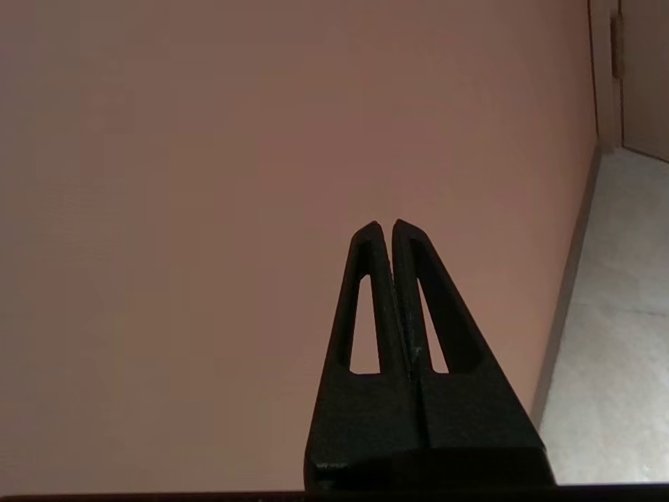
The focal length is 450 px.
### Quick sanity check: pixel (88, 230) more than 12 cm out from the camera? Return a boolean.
true

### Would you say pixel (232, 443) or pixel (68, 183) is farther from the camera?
pixel (232, 443)

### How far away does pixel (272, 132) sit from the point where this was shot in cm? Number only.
28.3

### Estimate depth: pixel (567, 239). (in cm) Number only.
88.6

